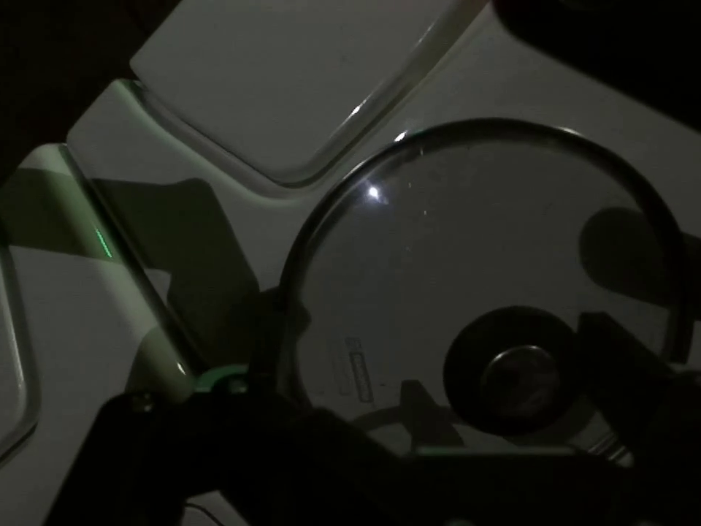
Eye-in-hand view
distance from camera to the spot at pixel (x=518, y=402):
202 mm
the spot at pixel (x=61, y=442) range from camera:
284 mm
the spot at pixel (x=115, y=223) camera depth:
296 mm
